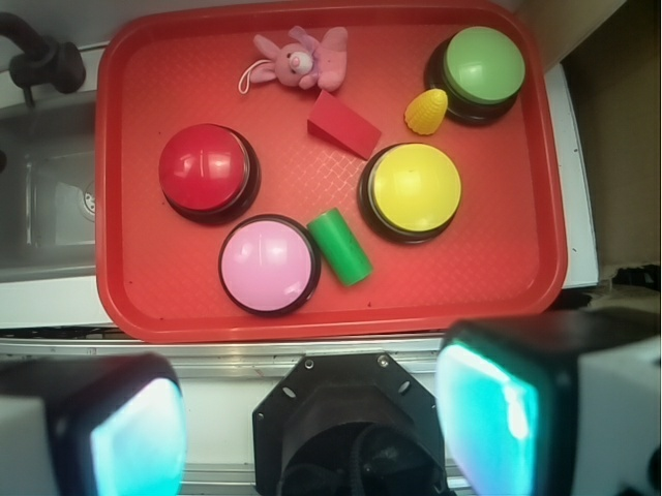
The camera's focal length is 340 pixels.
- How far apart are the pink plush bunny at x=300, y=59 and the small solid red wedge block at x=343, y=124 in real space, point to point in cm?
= 6.5
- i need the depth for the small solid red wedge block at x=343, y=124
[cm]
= 29.2
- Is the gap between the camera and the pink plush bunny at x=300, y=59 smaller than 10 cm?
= No.
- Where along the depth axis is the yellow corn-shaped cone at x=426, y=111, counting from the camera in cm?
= 27.7
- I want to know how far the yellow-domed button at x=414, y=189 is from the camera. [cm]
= 27.3
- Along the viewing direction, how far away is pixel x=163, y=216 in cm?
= 30.6
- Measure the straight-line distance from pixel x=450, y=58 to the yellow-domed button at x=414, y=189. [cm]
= 11.6
